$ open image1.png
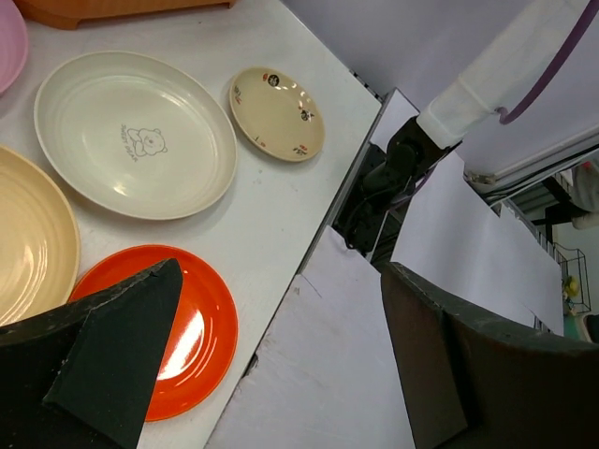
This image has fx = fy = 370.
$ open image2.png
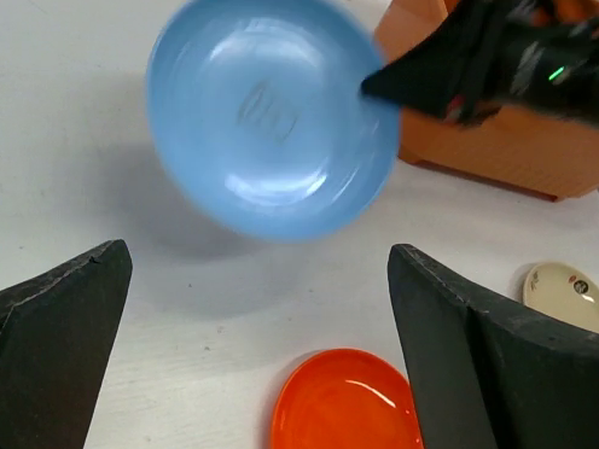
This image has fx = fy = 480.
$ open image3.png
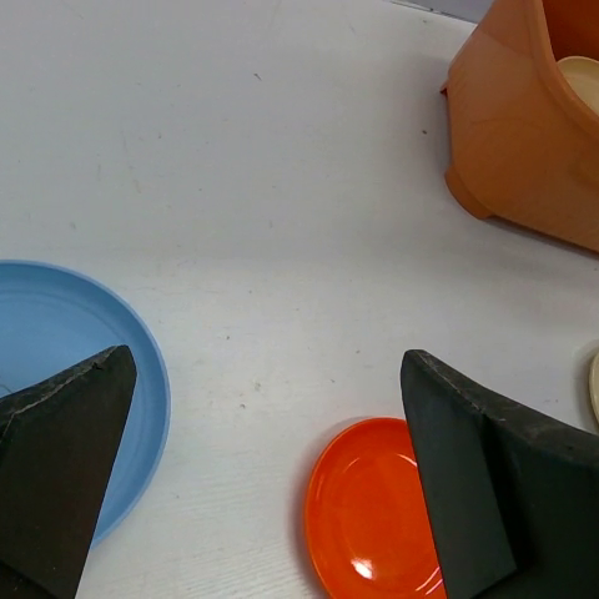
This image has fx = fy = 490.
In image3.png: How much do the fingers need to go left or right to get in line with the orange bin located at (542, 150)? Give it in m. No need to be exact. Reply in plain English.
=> 0.24 metres right, approximately.
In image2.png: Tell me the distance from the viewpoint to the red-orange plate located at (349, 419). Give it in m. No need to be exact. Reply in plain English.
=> I'd say 0.40 metres.
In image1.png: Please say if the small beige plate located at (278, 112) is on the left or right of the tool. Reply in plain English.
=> Should be left.
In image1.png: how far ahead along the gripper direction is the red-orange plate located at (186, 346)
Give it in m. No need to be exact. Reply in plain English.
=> The red-orange plate located at (186, 346): 0.05 metres.
